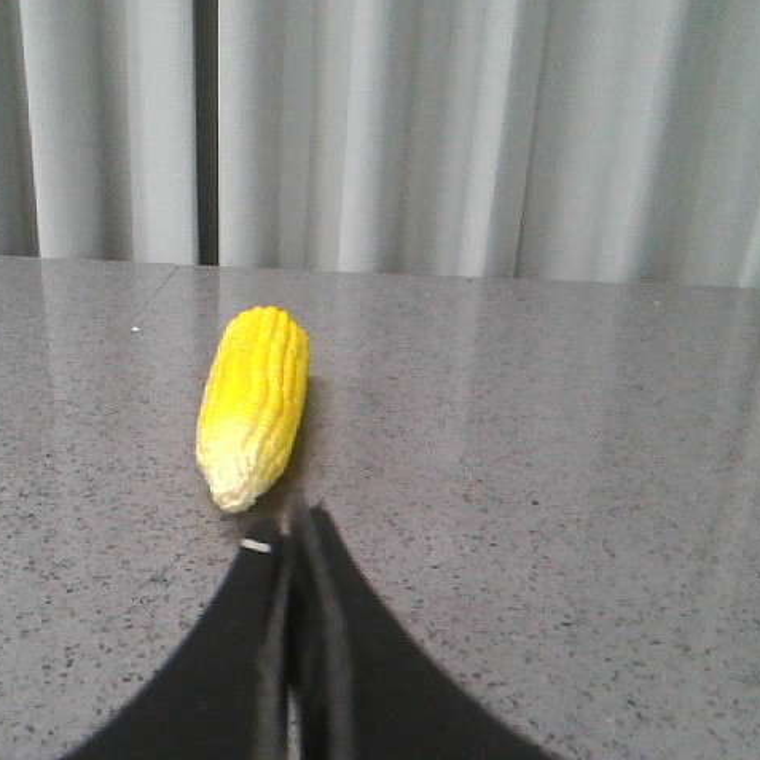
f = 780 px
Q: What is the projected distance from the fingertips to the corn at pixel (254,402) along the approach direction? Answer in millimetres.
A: Roughly 212 millimetres ahead of the tips.
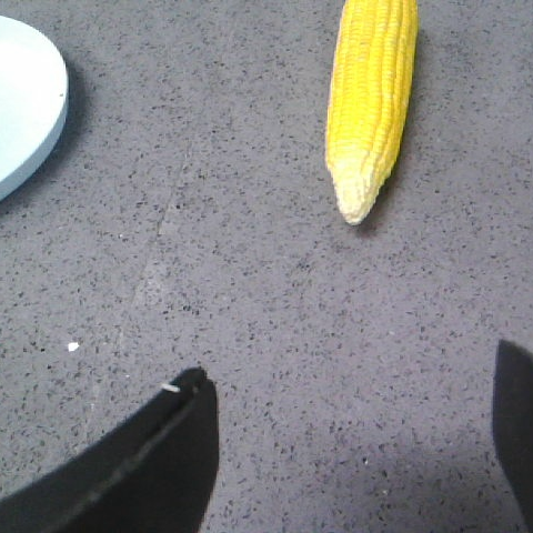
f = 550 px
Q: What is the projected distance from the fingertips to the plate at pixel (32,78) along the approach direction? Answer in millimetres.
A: Roughly 278 millimetres ahead of the tips.
